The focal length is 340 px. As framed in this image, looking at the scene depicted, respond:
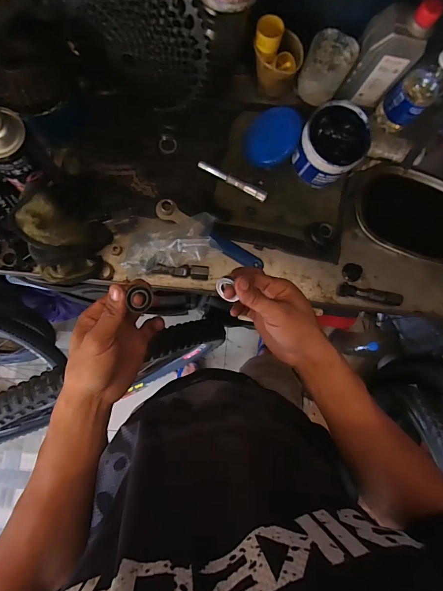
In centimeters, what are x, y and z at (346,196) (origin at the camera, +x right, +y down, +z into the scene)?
(21.9, -17.4, 59.9)

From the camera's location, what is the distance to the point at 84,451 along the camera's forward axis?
0.354 metres

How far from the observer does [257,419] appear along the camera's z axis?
1.429 feet

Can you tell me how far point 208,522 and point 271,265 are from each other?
0.400 m

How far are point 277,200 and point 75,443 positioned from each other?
462mm

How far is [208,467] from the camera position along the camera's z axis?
32.4 centimetres

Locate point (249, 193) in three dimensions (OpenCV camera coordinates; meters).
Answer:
(0.047, -0.169, 0.567)

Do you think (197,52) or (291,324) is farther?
(197,52)

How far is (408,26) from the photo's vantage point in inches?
18.53

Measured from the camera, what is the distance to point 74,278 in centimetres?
52.1

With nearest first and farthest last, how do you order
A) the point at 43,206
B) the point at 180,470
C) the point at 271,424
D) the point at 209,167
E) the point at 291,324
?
the point at 180,470, the point at 291,324, the point at 271,424, the point at 43,206, the point at 209,167

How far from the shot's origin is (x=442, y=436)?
37.60 inches

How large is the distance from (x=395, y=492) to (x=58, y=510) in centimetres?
35.0

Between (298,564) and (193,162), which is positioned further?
(193,162)

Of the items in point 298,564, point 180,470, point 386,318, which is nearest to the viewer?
point 298,564

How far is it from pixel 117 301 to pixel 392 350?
1.308 metres

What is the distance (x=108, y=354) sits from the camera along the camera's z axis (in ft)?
1.130

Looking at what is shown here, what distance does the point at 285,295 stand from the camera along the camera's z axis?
1.311ft

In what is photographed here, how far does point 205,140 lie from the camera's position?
22.98 inches

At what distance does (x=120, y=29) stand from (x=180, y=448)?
0.531m

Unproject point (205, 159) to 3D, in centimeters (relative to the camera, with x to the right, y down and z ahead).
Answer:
(-2.6, -23.2, 58.3)

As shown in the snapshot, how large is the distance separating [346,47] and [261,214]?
11.23 inches

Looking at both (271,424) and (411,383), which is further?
(411,383)
